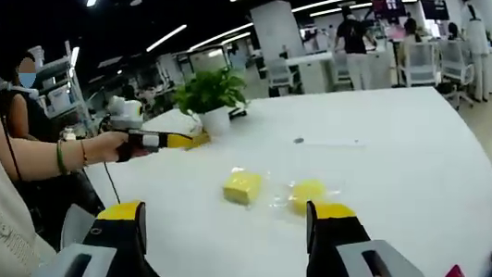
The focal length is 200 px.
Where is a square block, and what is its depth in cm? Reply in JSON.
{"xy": [242, 186], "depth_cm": 46.5}
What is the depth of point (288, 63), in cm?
341.4
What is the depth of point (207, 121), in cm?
95.7
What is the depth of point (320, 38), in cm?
505.0
